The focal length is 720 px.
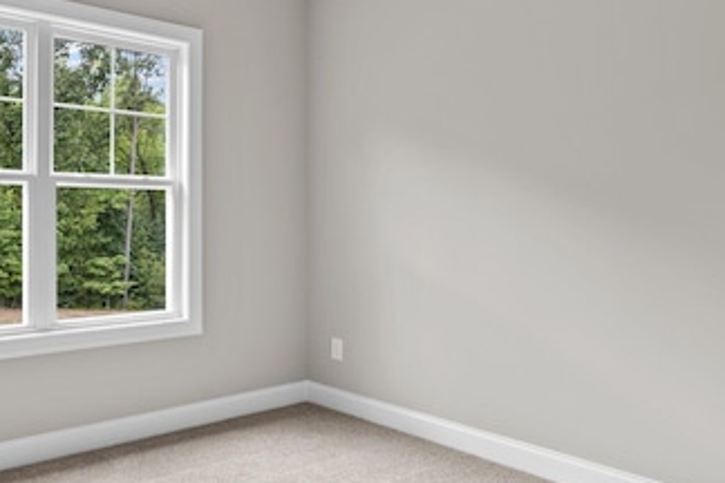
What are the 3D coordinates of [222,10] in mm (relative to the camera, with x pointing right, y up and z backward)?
(-779, 1290, -3863)

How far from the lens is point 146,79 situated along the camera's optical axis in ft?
12.0

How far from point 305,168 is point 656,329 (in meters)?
2.12

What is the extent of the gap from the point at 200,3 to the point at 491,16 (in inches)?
59.1

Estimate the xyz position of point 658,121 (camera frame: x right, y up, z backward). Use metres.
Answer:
(1.12, 0.47, -3.02)

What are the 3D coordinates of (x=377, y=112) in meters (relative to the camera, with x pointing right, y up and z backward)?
(0.06, 0.71, -4.00)

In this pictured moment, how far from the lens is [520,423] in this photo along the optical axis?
3.49m

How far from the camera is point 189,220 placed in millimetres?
3758

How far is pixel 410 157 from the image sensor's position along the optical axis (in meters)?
3.85

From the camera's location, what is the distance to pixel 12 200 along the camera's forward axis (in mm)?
3121

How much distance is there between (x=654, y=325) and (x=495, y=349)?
73 cm

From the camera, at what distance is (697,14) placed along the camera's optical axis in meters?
2.90

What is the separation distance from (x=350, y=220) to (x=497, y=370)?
1.17 m

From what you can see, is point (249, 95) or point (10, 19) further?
point (249, 95)

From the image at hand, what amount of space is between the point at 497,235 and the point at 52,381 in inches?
86.8

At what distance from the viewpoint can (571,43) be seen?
324cm

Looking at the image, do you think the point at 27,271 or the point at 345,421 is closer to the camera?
the point at 27,271

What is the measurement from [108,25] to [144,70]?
1.21ft

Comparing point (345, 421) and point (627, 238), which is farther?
point (345, 421)

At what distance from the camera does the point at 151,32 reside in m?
3.51

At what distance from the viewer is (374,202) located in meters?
4.03
